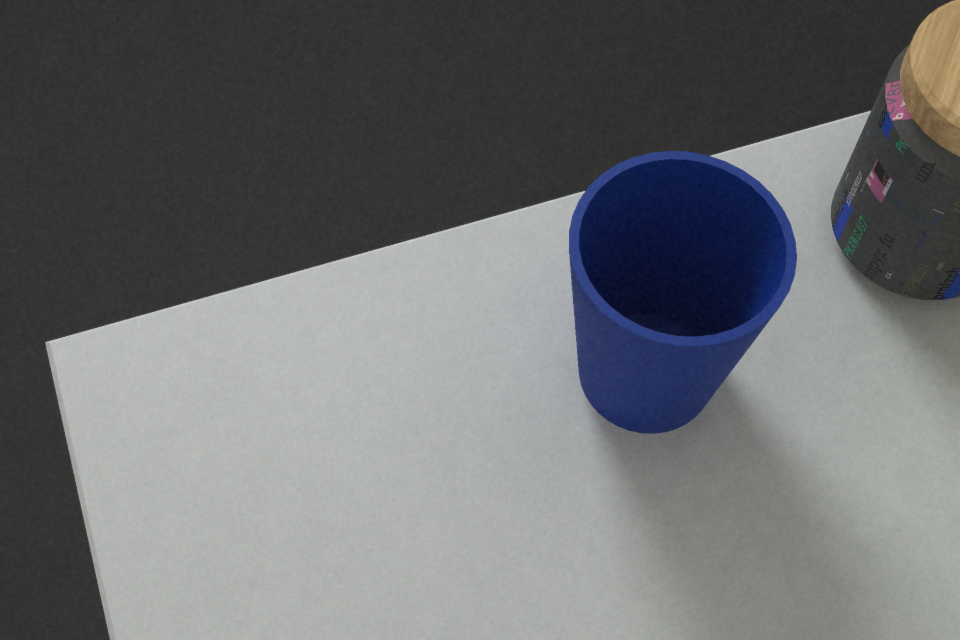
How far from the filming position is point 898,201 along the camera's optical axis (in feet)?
1.443

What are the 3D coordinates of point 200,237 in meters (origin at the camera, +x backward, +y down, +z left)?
(-1.316, -0.080, 0.270)

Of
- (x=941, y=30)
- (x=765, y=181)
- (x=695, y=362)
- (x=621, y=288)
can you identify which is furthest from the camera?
(x=765, y=181)

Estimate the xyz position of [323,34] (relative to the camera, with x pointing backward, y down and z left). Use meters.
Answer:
(-1.438, -0.302, 0.165)

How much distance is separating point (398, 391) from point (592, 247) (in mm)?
88

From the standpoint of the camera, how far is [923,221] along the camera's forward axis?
0.439 meters

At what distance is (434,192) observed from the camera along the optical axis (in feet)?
4.417

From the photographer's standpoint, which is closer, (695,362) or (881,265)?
(695,362)

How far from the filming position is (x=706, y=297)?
0.451 meters

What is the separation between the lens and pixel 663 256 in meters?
0.446

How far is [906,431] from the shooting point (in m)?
0.458

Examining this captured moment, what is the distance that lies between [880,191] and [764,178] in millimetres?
66

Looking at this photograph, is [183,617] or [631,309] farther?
[631,309]

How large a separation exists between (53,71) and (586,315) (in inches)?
45.01

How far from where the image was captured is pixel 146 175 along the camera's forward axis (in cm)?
134.9

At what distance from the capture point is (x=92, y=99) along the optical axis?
4.567 ft

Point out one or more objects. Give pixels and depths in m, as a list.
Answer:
- cup (672,278): 0.454 m

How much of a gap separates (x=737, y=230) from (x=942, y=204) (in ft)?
0.220
